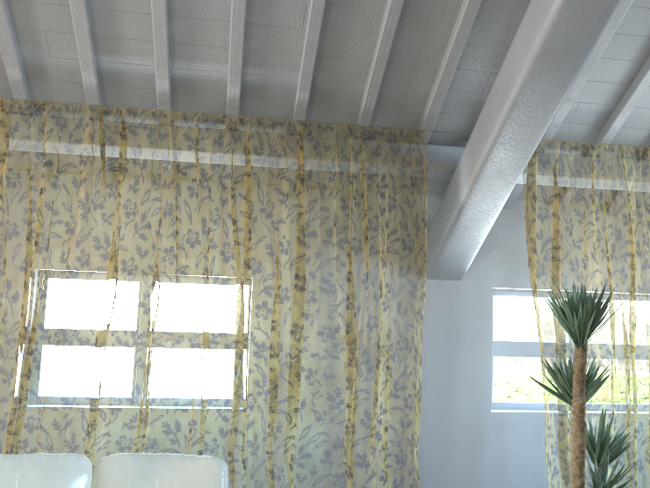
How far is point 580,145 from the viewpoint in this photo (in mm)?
11151

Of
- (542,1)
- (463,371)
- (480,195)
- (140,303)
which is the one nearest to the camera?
(542,1)

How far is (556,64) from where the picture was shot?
155 inches

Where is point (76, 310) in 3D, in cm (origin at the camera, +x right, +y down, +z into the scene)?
(-325, 87, 1045)

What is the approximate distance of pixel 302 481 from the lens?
9950 mm

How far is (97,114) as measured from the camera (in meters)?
10.7

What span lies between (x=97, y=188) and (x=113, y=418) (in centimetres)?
308

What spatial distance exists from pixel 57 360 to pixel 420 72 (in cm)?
685

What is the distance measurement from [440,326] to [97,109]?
676cm

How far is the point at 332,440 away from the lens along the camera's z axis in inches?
404

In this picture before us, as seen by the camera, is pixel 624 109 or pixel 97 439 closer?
pixel 624 109

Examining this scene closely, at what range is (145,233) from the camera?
1070 cm

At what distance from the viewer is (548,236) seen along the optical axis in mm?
11229

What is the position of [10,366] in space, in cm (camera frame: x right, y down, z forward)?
(-396, 153, 1011)

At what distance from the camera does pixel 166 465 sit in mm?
2914

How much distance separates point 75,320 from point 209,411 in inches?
84.3

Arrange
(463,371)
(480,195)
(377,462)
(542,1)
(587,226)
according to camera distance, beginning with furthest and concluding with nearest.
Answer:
(587,226) → (377,462) → (463,371) → (480,195) → (542,1)

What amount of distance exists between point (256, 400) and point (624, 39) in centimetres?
703

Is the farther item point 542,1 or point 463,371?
point 463,371

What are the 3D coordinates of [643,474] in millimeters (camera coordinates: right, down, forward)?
(4408, 3186, 10688)

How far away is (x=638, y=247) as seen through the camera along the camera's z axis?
11.3 meters

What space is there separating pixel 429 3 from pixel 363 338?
6367 millimetres

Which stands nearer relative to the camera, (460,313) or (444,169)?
(444,169)
